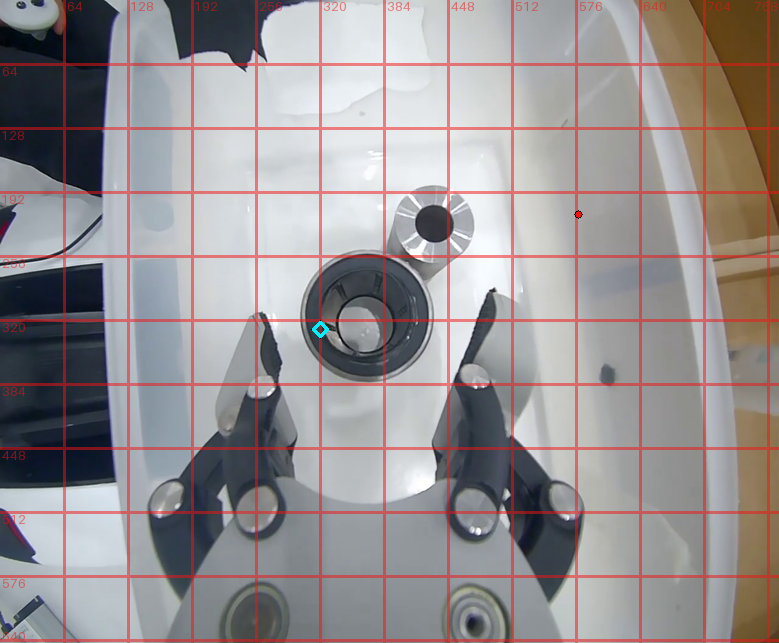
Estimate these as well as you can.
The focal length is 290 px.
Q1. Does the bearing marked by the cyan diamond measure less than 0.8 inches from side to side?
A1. No.

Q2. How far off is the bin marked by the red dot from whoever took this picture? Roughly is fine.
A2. 5 inches.

